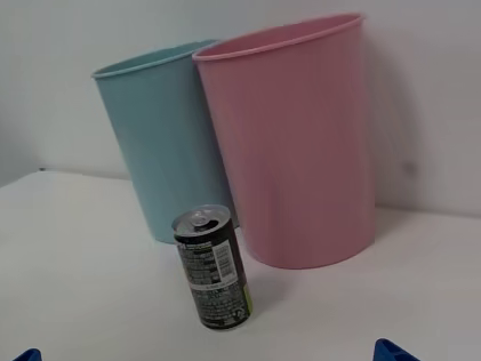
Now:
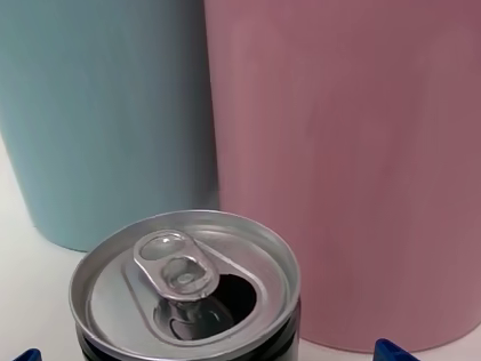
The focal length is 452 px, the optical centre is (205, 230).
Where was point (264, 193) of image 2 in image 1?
[245, 201]
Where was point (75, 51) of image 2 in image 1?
[167, 152]
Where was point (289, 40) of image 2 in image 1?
[238, 146]
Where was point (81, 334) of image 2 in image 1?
[174, 234]
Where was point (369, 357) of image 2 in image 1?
[302, 270]
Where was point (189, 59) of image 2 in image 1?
[215, 148]
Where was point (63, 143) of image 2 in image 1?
[164, 190]
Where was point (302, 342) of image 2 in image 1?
[273, 267]
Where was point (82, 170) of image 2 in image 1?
[174, 201]
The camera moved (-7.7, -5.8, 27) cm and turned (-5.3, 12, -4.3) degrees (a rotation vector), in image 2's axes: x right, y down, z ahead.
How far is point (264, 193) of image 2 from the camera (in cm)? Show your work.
Match in image 1: (245, 201)
Lens distortion: small
With the camera's turn undone = (245, 201) rotated by (5.3, -12, 4.3) degrees = (154, 158)
Parallax in x = 154 - 264 = -110 px
Pixels from centre = 154 - 205 = -51 px
Depth = (focal length * move right - pixels from centre * move ahead) / parallax = (452 * (-7.7) - (-51) * 27) / (-110) = (-3480.4 - (-1377)) / (-110) = -2103.4 / (-110) = 19.1 cm
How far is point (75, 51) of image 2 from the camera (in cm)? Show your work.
Match in image 1: (167, 152)
Lens distortion: small
With the camera's turn undone = (167, 152) rotated by (5.3, -12, 4.3) degrees = (75, 97)
Parallax in y = 97 - 51 = 46 px
Pixels from centre = 97 - 230 = -133 px
Depth = (focal length * move down - pixels from centre * move ahead) / parallax = (452 * (-5.8) - (-133) * 27) / 46 = (-2621.6 - (-3591)) / 46 = 969.4 / 46 = 21.1 cm
